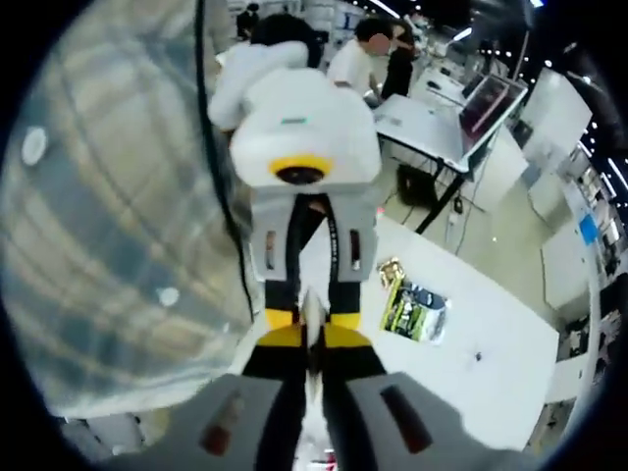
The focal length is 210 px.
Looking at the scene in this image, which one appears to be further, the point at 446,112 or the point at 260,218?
the point at 446,112

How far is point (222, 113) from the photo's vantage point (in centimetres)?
7.7

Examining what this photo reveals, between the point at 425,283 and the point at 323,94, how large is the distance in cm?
44.5

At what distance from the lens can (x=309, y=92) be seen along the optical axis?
6.7 centimetres

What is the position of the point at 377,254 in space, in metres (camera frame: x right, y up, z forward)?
(0.134, -0.046, 0.430)

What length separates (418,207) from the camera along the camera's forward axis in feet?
4.810

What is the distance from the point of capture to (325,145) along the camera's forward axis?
0.069 meters

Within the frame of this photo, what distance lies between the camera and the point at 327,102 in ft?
0.220

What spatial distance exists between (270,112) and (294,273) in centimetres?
10.1

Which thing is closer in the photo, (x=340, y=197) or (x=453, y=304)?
(x=340, y=197)

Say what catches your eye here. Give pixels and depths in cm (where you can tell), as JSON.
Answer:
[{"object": "green-and-dark packet", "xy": [417, 312], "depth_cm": 36.5}, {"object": "tube", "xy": [310, 324], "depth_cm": 10.7}, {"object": "table", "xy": [491, 353]}]

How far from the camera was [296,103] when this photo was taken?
0.066 metres

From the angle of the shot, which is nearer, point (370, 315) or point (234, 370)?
point (234, 370)

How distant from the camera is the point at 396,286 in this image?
0.393 metres

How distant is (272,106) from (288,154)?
2.1 cm

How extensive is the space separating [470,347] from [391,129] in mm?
546

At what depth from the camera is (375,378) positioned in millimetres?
56

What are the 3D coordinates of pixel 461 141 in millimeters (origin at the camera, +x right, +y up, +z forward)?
(362, 227, 376)
